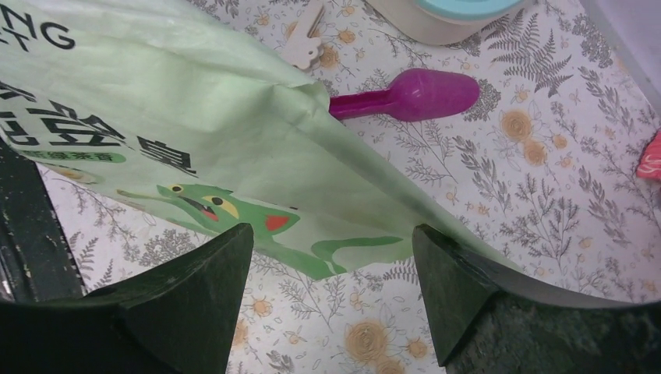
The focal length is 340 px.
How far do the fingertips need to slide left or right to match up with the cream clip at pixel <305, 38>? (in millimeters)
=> Probably 34 mm left.
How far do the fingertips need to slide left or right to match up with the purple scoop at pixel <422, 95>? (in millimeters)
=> Probably 97 mm right.
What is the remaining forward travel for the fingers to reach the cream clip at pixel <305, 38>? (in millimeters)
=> Looks like 313 mm.
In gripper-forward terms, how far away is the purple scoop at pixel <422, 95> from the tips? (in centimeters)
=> I'd say 23.4 cm.
